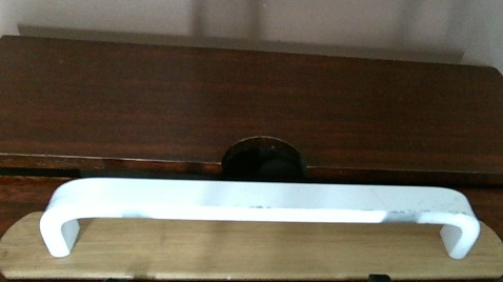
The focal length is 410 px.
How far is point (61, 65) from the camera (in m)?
0.23
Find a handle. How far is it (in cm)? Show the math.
Pixel: (261, 201)
Endpoints: (41, 217), (477, 219)
Apparent size = sqrt((477 - 41)**2 + (219 - 217)**2) = 436 px
True size ~ 15.7 cm
Distance from the camera = focal length * true size / apparent size = 410 * 15.7 / 436 = 14.8 cm
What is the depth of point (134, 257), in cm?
15.6
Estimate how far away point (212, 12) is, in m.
0.26
